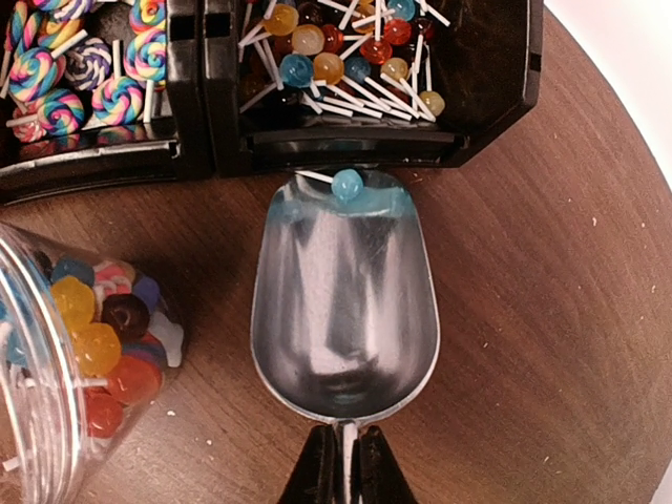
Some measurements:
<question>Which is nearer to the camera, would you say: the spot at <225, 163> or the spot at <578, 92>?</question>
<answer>spot at <225, 163></answer>
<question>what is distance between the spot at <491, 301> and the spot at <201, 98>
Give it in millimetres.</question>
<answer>170</answer>
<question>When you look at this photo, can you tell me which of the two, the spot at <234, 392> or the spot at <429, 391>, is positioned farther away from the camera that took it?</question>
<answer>spot at <429, 391></answer>
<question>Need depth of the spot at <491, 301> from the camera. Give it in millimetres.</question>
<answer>183</answer>
